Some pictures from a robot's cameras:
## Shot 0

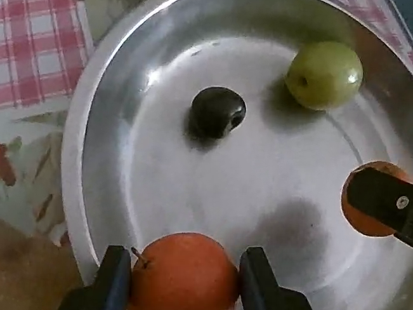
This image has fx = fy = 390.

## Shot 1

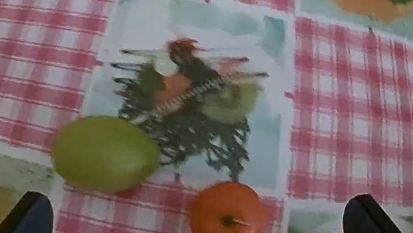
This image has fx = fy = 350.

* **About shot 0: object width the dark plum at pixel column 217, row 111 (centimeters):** 2.9
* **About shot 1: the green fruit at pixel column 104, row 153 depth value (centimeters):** 16.1
